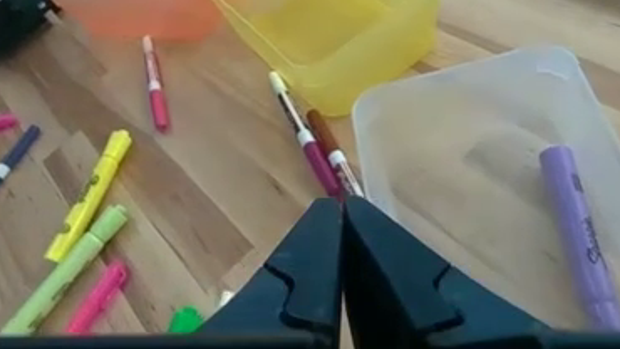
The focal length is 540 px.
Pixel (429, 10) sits 0.38 meters from the camera.
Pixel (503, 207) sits 0.33 meters from the camera.
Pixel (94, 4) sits 0.52 meters from the camera.
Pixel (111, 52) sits 0.55 meters from the camera.
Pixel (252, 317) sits 0.06 meters from the camera.
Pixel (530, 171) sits 0.34 meters from the camera.
